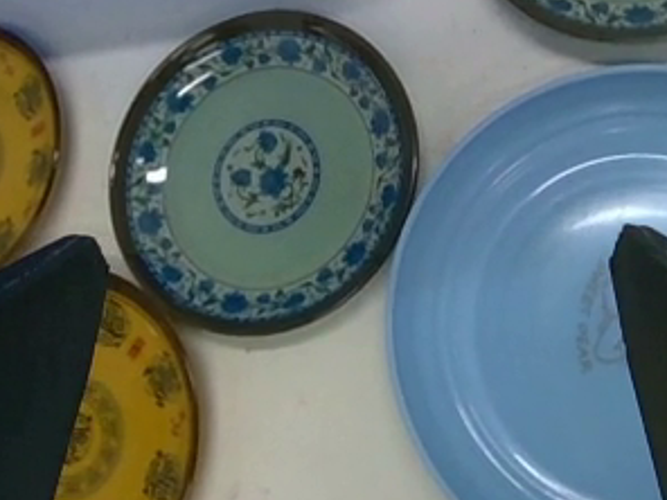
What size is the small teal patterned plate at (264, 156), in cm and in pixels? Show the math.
True size ~ 15.3 cm
Edge pixels: (147, 289), (380, 56)
Size in pixels = sqrt((380 - 147)**2 + (289 - 56)**2) = 330 px
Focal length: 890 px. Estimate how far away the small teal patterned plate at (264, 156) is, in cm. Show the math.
Distance = focal length * true size / size in pixels = 890 * 15.3 / 330 = 41.3 cm
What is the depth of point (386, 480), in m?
0.375
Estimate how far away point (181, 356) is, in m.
0.397
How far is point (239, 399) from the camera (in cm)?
40.1
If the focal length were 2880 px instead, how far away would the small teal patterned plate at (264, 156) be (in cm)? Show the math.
Distance = focal length * true size / size in pixels = 2880 * 15.3 / 330 = 133.5 cm
